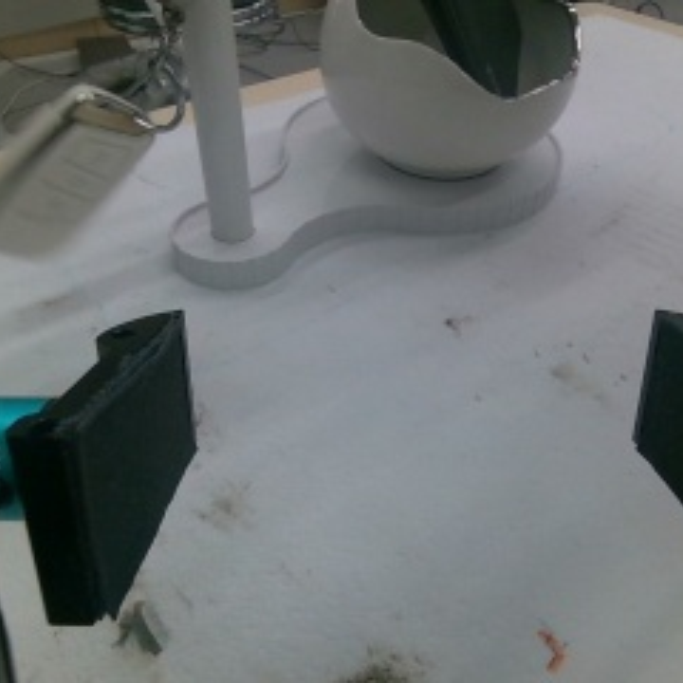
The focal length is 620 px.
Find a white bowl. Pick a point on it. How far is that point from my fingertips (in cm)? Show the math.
Where the fingertips would meet: pixel (414, 382), depth ≈ 11.4 cm
White bowl: pixel (414, 106), depth ≈ 28.8 cm
Ahead = object depth − fingertip depth = 28.8 − 11.4 = 17.4 cm
Right of the fingertips ≈ 1.5 cm
Down from the fingertips ≈ -11.7 cm
Straight-line distance = √(ahead² + right² + down²) = √(17.4² + 1.5² + (-11.7)²) = 21.0 cm
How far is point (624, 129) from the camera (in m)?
0.435
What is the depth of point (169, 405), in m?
0.091
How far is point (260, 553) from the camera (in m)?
0.191
